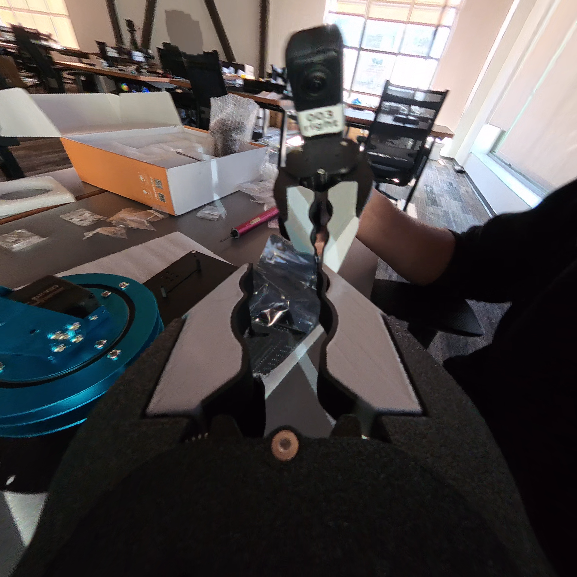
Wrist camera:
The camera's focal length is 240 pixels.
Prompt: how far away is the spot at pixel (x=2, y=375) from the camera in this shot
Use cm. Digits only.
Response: 14.0

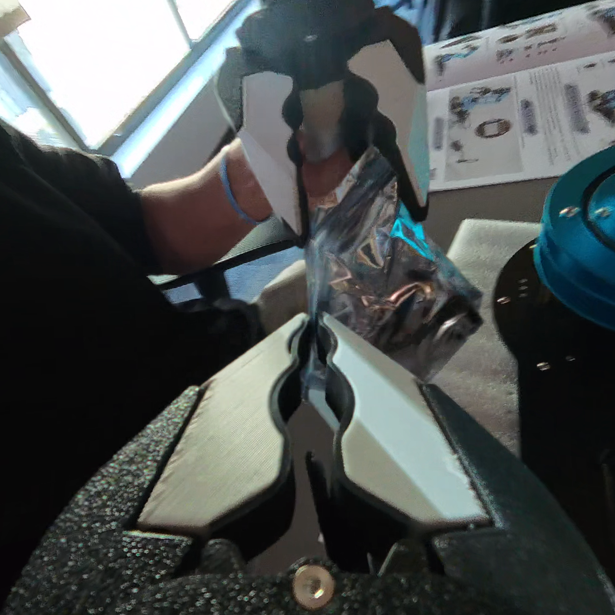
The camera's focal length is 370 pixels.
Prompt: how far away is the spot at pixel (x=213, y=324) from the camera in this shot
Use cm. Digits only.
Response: 44.4

